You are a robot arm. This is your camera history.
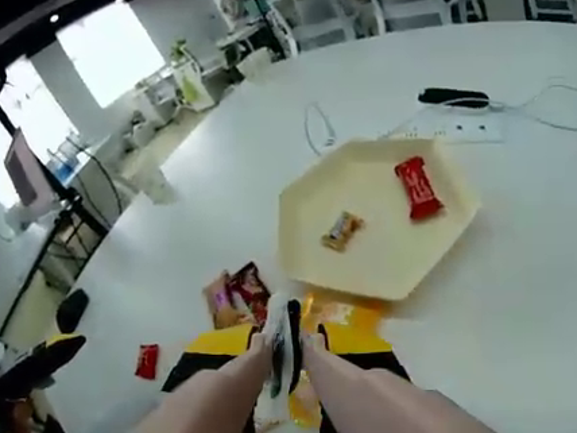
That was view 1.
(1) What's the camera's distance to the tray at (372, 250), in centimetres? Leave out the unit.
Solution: 26.7
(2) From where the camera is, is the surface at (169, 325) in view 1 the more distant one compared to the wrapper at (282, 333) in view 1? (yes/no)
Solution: Yes
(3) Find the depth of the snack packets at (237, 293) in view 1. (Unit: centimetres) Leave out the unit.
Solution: 29.1
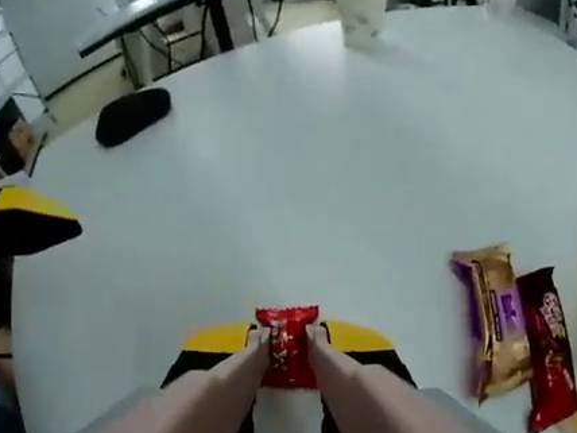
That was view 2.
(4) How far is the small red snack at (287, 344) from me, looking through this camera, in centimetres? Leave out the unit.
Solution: 12.7
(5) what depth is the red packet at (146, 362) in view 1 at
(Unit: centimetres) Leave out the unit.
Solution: 27.4
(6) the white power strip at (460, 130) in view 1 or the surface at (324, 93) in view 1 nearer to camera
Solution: white power strip at (460, 130) in view 1
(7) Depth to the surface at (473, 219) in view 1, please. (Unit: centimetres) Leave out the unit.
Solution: 23.8
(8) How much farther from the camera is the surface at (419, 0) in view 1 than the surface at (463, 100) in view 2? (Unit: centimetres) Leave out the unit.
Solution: 91.3
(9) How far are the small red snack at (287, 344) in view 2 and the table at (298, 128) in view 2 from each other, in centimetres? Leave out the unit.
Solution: 17.2
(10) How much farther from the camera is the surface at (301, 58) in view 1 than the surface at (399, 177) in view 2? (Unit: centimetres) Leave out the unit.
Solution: 67.7
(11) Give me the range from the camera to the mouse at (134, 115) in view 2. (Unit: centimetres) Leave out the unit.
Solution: 26.4
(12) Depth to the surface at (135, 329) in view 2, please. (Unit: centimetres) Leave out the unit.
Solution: 14.5
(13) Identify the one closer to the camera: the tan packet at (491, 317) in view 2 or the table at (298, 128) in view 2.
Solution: tan packet
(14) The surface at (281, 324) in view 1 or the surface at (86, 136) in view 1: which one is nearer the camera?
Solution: surface at (281, 324) in view 1
